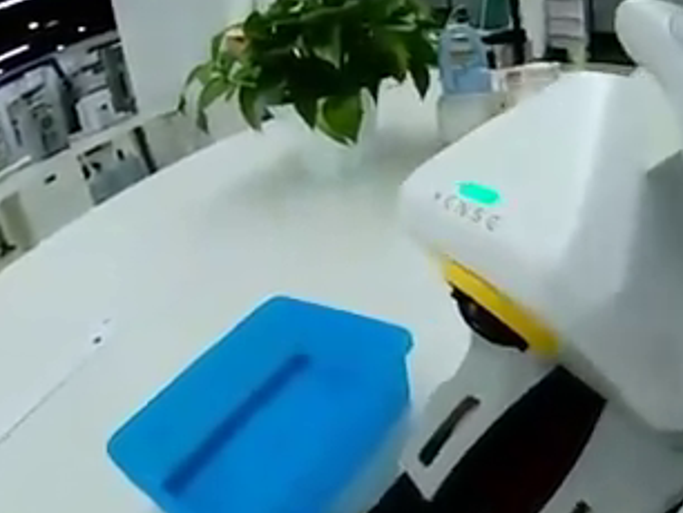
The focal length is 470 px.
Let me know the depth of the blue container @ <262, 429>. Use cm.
30.5
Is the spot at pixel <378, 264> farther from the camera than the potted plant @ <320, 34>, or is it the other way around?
potted plant @ <320, 34>
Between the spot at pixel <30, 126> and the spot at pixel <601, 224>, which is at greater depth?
spot at pixel <30, 126>
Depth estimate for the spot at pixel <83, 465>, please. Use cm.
30.5
